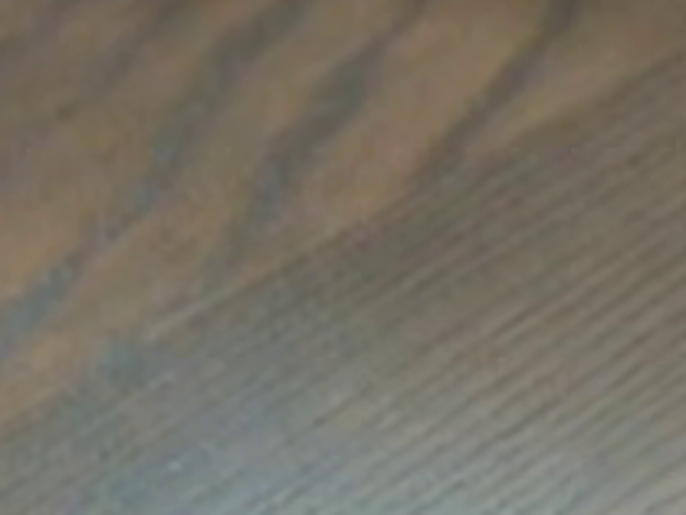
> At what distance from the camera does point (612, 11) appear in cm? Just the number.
21.3
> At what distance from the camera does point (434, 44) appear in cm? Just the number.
21.5
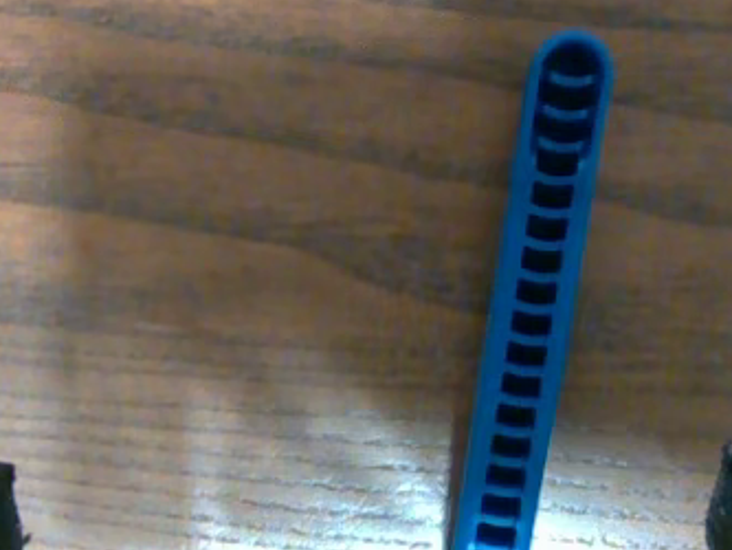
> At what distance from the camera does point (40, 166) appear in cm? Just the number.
11.2
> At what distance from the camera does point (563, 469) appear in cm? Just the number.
11.1
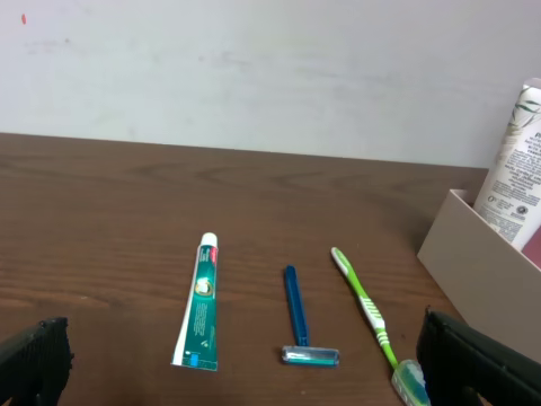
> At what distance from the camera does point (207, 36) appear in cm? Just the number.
51.5
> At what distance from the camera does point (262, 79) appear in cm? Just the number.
56.2
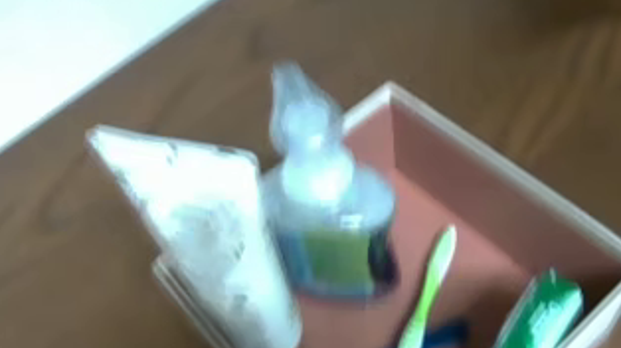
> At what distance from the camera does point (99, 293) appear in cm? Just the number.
47.0
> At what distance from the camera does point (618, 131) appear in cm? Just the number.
48.8
